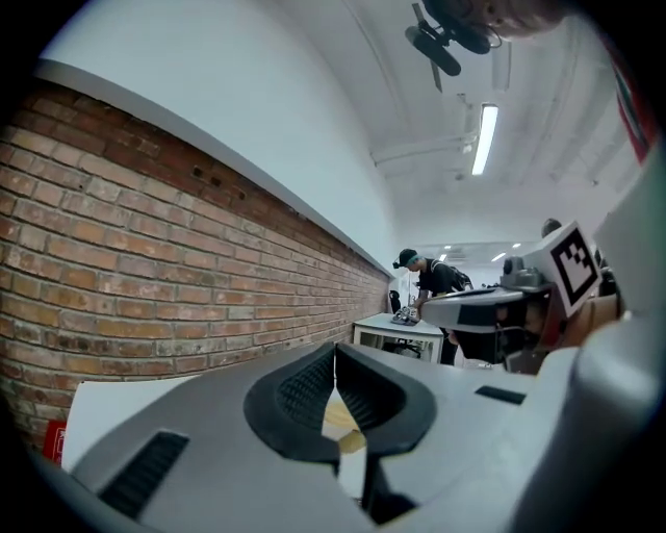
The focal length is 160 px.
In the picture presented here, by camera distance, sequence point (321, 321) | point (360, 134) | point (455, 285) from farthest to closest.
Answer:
point (360, 134), point (455, 285), point (321, 321)

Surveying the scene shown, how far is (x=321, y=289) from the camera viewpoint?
3.462ft

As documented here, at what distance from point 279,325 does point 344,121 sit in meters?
1.76

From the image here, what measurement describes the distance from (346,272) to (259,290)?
865 millimetres

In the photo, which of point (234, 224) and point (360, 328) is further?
point (360, 328)

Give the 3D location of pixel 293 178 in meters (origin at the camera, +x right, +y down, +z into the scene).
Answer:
(-0.170, -0.396, 0.638)

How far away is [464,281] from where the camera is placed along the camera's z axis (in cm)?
131.5

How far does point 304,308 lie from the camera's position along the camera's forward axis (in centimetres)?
90.1

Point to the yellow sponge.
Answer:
[338,416]

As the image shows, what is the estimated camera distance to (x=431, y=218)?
2957 millimetres

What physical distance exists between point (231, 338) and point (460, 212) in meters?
4.00

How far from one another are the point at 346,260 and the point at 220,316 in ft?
3.52

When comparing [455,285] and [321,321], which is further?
[455,285]

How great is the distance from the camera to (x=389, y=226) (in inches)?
99.47

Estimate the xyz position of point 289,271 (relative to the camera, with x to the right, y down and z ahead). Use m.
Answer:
(-0.221, 0.021, 0.808)

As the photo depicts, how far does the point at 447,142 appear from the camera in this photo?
134.8 centimetres

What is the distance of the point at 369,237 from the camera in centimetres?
155.2

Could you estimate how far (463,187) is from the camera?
8.628 ft
